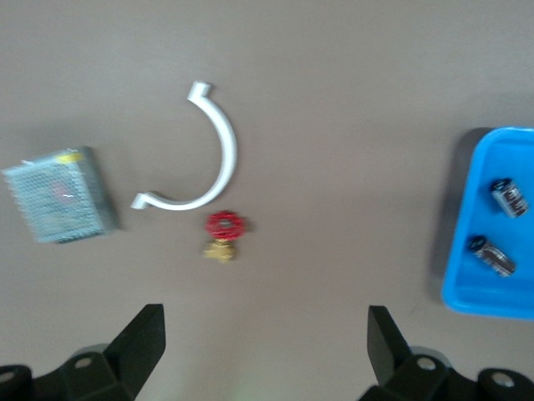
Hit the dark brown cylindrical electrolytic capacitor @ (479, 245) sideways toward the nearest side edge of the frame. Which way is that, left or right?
right
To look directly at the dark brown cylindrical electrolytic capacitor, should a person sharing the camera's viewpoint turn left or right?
right
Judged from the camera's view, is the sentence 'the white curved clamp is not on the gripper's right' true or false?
true
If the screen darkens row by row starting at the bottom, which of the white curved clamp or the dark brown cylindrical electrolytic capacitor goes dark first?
the dark brown cylindrical electrolytic capacitor
